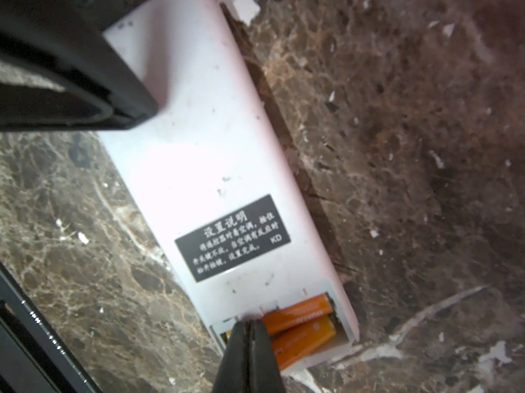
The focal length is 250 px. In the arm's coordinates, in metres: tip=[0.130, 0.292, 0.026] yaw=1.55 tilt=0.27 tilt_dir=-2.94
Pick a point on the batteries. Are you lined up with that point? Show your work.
Batteries: at (300, 318)
Spot straight below the gripper: (246, 305)
Gap right in the picture: about 0.021 m
Gap up in the picture: about 0.008 m (measured in the arm's xy plane; from this camera angle, the point appears below the landing spot)
Picture right, in the arm's axes = (cos(yaw), sin(yaw)) = (cos(1.55), sin(1.55)) = (0.021, 1.000)
Picture up, in the arm's axes = (-sin(yaw), cos(yaw)) = (-1.000, 0.021)
Move = gap right * picture right + gap up * picture up = 0.021 * (0.021, 1.000) + 0.008 * (-1.000, 0.021) = (-0.008, 0.021) m
New position = tip + move = (0.130, 0.292) + (-0.008, 0.021) = (0.122, 0.313) m
Length of the move = sqrt((-0.008)^2 + 0.021^2) = 0.022 m
Lined up (within 0.02 m)? 0.022 >= 0.02, so no
